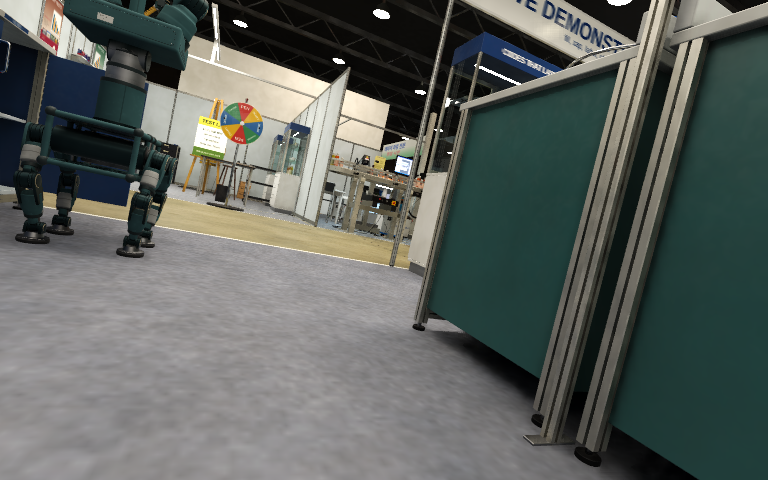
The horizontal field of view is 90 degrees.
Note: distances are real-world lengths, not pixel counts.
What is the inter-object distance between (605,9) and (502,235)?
560.32 inches

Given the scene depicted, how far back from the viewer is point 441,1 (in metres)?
13.217

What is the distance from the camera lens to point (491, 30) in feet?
47.019

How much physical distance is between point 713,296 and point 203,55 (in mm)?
12377

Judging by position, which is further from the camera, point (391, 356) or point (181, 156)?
point (181, 156)

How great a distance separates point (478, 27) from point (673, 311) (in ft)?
52.865

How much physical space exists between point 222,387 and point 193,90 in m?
11.781

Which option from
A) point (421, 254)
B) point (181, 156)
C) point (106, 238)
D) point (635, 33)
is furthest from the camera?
point (635, 33)

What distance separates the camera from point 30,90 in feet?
6.463

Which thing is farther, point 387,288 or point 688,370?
point 387,288

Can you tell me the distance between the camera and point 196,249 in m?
2.018

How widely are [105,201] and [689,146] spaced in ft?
8.323

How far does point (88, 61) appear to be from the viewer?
6.477 metres

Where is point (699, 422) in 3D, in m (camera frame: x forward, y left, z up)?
(0.612, -0.501, -0.290)

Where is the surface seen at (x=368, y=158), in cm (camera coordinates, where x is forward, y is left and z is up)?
(695.7, 28.0, 147.0)

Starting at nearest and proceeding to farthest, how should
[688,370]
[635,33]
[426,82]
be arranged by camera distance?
[688,370] → [635,33] → [426,82]

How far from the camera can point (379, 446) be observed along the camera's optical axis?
25.76 inches

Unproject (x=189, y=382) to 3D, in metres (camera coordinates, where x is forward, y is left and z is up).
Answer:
(0.721, 0.363, -0.266)

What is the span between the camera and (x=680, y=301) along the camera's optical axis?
66.8cm

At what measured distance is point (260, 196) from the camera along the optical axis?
445.04 inches

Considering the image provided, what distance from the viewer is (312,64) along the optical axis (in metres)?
22.140

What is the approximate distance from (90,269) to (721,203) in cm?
166.0

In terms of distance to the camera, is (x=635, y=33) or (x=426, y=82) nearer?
(x=635, y=33)
